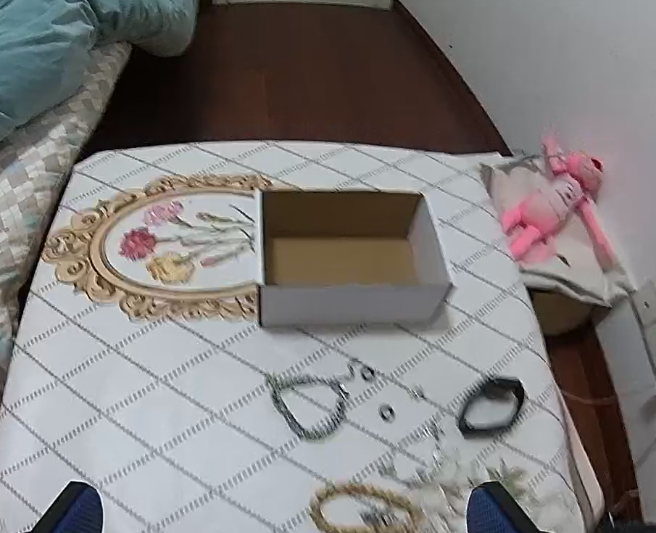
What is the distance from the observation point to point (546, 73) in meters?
1.067

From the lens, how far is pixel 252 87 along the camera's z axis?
1.490m

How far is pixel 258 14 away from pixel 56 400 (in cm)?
213.2

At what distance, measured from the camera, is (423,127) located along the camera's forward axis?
4.780ft

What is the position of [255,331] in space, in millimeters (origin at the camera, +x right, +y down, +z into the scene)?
(-70, 62, 423)

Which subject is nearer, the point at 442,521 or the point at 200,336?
the point at 442,521

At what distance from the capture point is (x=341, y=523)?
12.75 inches

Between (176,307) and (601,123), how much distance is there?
1.003 meters

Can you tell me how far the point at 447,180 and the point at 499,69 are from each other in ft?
3.265

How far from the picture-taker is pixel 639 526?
0.309m

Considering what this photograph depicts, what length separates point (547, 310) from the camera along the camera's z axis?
862 mm

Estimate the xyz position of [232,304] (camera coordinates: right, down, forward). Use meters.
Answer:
(-0.096, 0.037, 0.438)

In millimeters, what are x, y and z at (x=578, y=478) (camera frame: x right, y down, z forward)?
(280, 212, 388)

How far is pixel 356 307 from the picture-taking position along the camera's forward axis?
414 millimetres

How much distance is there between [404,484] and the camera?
35.0cm

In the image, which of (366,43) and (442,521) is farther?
(366,43)

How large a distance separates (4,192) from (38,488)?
15.19 inches

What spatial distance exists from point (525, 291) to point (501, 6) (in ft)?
3.937

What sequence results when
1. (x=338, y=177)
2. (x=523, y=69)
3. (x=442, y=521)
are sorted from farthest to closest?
(x=523, y=69) > (x=338, y=177) > (x=442, y=521)

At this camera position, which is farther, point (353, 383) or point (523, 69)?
point (523, 69)

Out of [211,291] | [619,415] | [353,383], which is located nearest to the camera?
[353,383]

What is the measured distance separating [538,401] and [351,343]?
21.0 centimetres

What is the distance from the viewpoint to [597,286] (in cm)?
85.9
